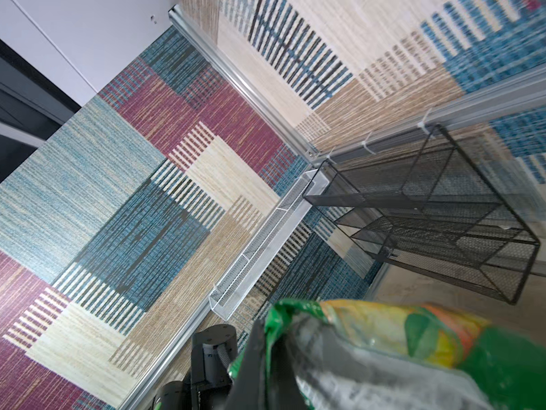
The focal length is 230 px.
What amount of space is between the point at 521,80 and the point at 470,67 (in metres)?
0.07

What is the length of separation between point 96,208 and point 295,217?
20.27 inches

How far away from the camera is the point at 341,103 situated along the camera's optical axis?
503 millimetres

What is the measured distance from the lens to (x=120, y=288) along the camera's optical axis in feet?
1.90

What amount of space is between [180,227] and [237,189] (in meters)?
0.19

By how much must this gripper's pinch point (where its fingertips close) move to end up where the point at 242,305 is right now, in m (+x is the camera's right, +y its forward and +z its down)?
(-0.088, 0.591, 0.232)

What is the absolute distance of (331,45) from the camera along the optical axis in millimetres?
406

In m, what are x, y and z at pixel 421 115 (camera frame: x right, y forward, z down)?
(0.243, 0.387, -0.138)

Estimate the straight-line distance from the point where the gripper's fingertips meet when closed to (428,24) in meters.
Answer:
0.40

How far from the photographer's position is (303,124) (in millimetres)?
652

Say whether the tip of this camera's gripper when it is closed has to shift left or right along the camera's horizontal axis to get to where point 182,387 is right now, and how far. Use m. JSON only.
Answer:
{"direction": "left", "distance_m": 0.137}

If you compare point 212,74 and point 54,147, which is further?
point 212,74

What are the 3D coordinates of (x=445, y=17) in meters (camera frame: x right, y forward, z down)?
(0.211, 0.288, -0.215)

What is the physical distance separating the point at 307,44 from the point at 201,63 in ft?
1.17

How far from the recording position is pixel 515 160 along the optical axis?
0.38 m

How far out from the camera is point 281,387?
62mm

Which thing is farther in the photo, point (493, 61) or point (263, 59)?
point (263, 59)

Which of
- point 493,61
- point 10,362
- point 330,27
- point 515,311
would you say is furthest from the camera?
point 10,362

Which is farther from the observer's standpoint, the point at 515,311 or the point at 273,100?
the point at 273,100

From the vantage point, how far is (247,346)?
3.02 inches

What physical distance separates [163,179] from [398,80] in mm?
567

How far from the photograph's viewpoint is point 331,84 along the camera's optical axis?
47.8cm

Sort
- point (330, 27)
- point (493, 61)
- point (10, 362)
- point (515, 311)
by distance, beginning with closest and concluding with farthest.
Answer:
point (493, 61), point (330, 27), point (515, 311), point (10, 362)

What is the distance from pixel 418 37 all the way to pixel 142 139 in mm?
614

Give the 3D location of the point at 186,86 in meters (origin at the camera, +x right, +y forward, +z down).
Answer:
(-0.244, 0.634, -0.310)

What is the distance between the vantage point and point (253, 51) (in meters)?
0.54

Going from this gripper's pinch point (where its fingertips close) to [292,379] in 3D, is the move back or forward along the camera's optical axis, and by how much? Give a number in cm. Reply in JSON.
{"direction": "back", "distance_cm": 3.0}
